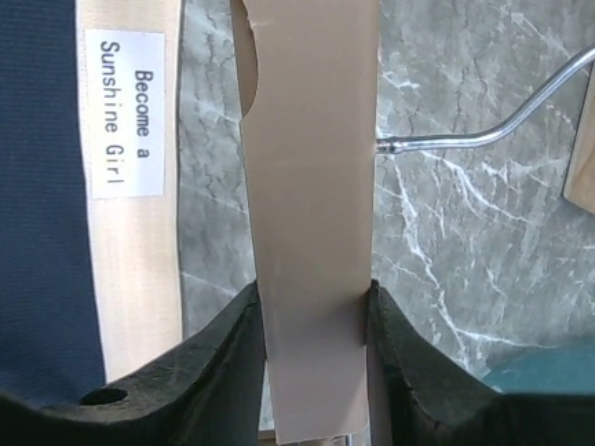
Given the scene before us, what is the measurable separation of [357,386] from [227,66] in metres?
0.139

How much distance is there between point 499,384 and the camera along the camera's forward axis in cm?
34.6

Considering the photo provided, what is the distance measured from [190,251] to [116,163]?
54 millimetres

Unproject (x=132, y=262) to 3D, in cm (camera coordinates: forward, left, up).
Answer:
(23.6, 7.0, -1.7)

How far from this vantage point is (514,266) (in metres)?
0.316

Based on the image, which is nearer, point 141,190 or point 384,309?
point 384,309

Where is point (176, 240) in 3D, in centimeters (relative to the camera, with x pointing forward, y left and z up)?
(24.3, 5.3, -0.8)

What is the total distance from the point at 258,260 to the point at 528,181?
8.71 inches

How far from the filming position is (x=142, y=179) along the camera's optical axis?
22.4cm

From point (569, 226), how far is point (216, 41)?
232 mm

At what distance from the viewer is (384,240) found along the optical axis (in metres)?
0.281

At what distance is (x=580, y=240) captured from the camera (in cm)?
32.5

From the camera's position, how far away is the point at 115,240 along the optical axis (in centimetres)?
23.1

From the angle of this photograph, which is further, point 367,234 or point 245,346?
point 367,234

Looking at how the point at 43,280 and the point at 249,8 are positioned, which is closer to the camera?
the point at 249,8

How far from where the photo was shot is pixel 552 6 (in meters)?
0.255

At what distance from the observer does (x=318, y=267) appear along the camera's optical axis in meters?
0.126
